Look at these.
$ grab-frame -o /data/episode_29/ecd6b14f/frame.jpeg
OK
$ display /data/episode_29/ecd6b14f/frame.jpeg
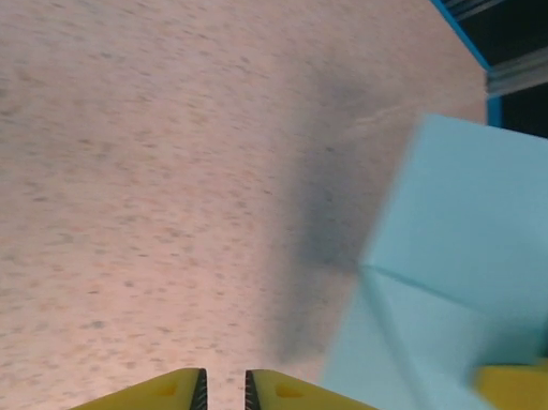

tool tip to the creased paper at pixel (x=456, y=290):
0.18 m
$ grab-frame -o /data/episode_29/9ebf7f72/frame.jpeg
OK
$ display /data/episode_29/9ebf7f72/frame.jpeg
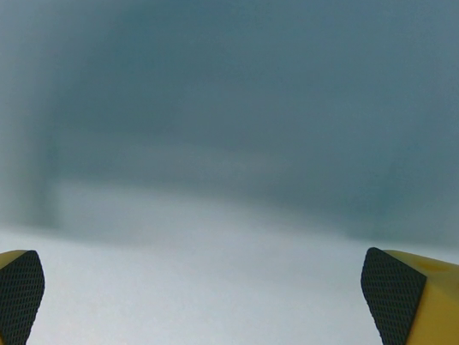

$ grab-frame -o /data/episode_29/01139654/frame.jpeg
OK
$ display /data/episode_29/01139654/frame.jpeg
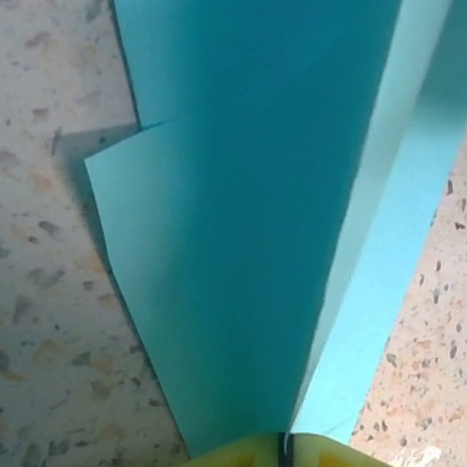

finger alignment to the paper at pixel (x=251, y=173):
0.01 m left / 0.04 m up
